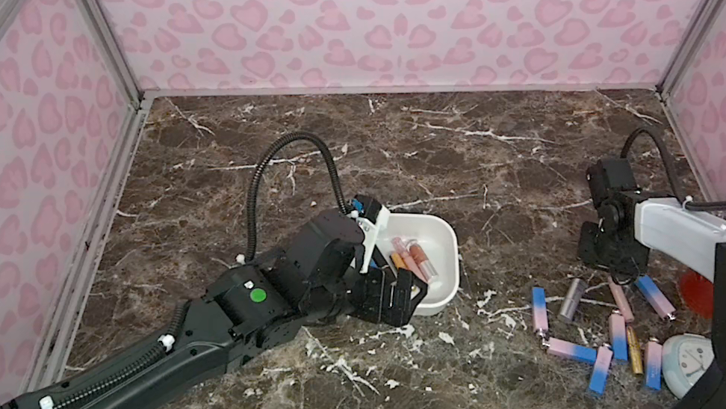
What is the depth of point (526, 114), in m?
1.201
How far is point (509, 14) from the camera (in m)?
1.133
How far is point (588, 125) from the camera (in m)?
1.177
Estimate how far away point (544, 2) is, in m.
1.110
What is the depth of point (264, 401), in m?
0.834
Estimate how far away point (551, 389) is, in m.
0.838
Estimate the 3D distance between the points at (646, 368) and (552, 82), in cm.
64.1
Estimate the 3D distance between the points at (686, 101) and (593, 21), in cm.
30.0
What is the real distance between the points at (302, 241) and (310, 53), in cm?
68.8
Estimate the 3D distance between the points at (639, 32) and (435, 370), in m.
0.804
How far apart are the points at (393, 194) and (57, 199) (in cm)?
60.9
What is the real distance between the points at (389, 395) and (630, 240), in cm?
41.8
